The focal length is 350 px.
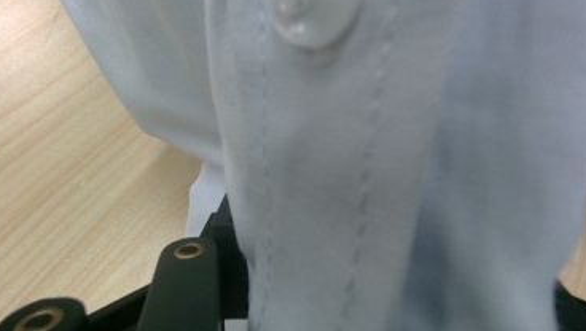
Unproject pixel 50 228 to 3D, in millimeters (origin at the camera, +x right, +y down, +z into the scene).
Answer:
(-115, 30, 161)

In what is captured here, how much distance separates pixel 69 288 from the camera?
0.152m

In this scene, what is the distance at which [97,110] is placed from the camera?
0.192m

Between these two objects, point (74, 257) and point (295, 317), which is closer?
point (295, 317)

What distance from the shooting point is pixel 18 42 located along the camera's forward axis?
203mm

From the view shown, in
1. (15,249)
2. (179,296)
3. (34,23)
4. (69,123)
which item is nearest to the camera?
(179,296)

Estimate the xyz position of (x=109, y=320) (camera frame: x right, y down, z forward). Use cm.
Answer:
(-3.5, 3.0, 6.5)

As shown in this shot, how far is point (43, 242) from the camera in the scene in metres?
0.158

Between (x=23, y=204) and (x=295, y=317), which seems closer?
(x=295, y=317)

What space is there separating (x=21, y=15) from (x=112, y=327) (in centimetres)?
23.4

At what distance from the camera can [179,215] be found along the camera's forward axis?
0.571 ft

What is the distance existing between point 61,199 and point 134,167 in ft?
0.120

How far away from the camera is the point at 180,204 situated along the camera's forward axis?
0.580ft

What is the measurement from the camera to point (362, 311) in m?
0.060

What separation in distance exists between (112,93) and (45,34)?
6.1 centimetres

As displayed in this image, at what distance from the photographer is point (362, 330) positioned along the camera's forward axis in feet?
0.198

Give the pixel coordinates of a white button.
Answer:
(312, 16)

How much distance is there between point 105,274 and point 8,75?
0.130m
